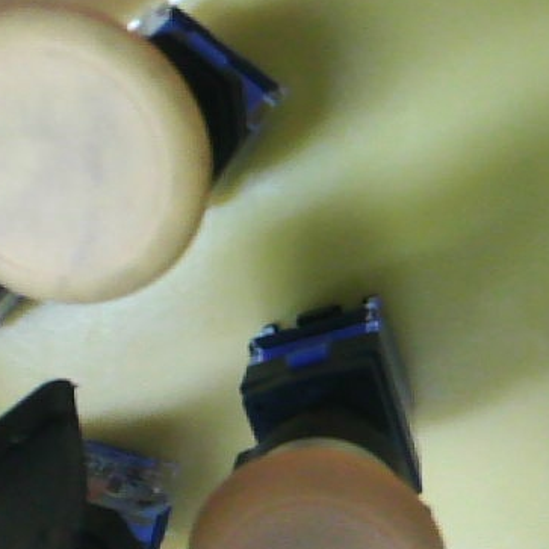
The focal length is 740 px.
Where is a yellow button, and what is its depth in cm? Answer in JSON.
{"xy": [64, 145], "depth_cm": 9.7}
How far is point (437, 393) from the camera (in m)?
0.183
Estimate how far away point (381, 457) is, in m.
0.130
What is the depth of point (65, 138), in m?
0.097
